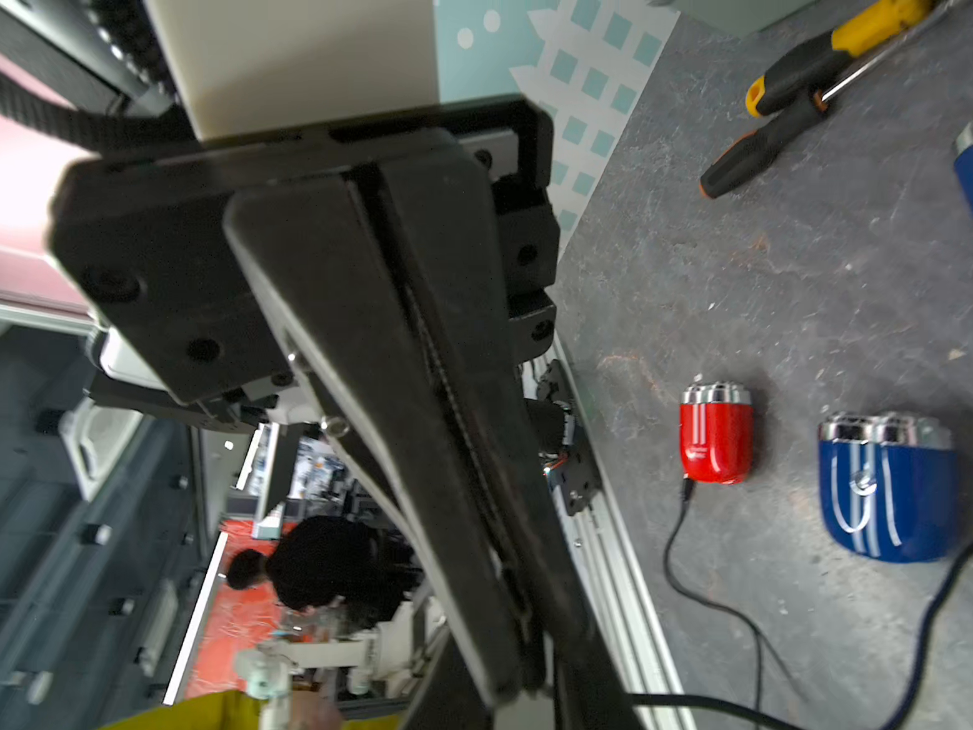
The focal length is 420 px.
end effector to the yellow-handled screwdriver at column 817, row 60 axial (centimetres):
28.4
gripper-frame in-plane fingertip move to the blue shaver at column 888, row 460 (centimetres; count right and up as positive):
[+18.3, -4.5]
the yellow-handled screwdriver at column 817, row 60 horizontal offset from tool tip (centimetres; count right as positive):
+20.4
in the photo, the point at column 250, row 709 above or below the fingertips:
below
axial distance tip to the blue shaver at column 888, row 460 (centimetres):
10.6
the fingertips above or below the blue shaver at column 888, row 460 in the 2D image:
below
